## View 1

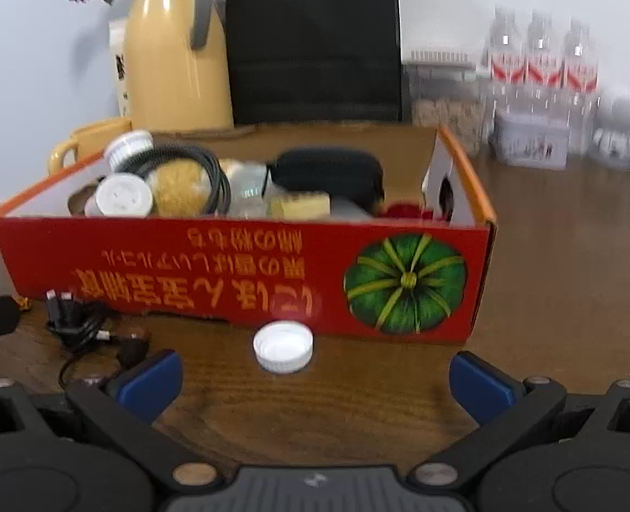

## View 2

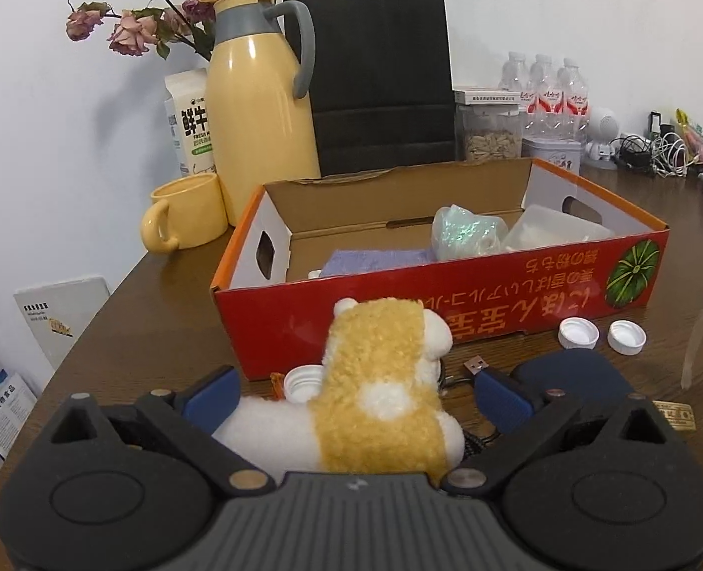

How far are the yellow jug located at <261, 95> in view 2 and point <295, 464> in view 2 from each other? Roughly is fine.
Just about 0.40 m.
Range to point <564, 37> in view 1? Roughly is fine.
Roughly 0.49 m.
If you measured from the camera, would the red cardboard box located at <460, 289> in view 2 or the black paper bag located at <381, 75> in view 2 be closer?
The red cardboard box, by the look of it.
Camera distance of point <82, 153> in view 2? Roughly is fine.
Somewhere near 0.63 m.
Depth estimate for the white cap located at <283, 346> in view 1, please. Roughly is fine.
Roughly 0.20 m.
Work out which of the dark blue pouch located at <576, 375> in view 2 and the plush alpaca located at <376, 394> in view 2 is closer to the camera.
The plush alpaca, it seems.
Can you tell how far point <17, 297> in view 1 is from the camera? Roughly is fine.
Roughly 0.26 m.
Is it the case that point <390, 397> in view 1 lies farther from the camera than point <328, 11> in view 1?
nope
